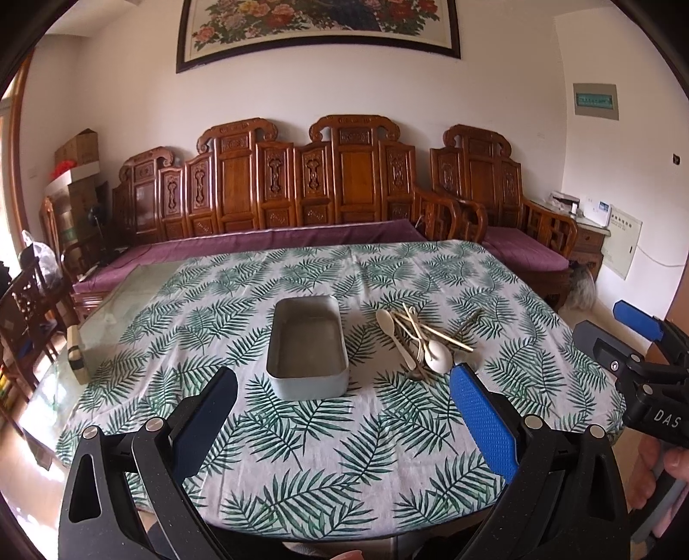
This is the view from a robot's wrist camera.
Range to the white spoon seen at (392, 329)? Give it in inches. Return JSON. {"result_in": 19.8}
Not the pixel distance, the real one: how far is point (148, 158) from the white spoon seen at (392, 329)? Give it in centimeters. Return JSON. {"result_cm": 182.5}
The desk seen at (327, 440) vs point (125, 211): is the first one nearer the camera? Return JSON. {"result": true}
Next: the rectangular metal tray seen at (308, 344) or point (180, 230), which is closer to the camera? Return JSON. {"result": "rectangular metal tray seen at (308, 344)"}
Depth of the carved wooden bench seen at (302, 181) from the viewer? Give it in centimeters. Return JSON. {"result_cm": 138.0}
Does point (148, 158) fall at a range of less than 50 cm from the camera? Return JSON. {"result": false}
